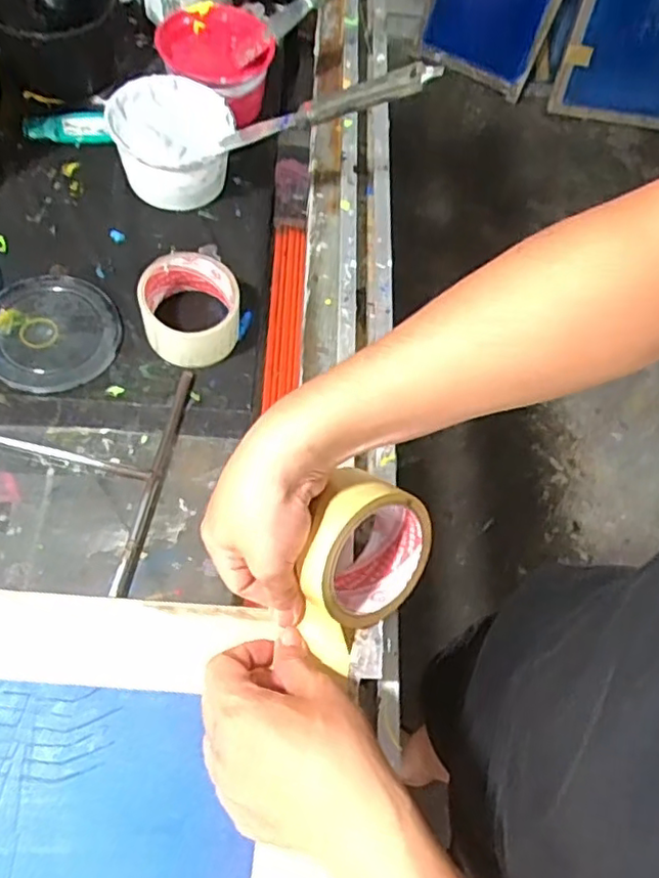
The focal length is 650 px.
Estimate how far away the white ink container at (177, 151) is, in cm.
63.9
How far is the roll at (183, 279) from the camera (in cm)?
57.4
